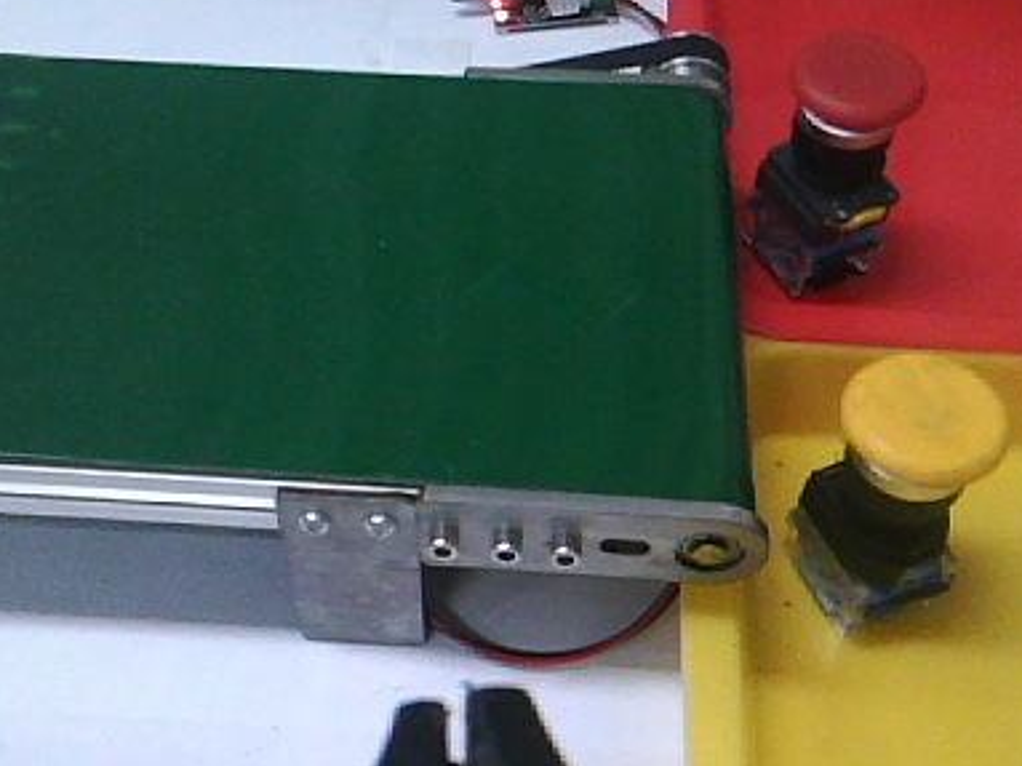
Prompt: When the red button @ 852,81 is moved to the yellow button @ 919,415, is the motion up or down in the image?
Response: Down

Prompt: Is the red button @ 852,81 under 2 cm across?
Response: No

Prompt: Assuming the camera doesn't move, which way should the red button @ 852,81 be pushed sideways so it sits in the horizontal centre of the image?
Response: Left

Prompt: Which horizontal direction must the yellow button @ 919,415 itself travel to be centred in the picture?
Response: Left

